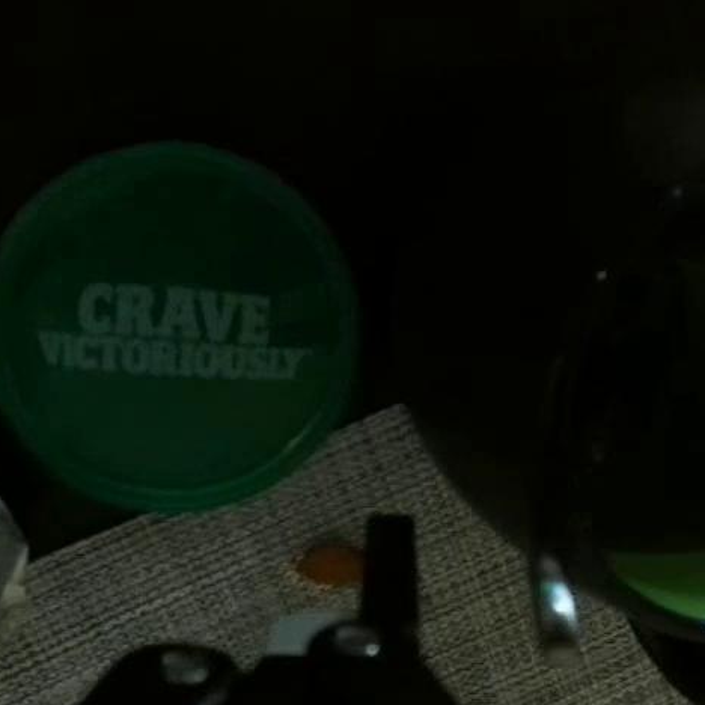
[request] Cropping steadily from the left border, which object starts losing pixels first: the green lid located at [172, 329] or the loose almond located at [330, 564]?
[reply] the green lid
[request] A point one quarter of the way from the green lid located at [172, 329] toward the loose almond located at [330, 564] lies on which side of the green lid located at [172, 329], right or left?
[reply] right
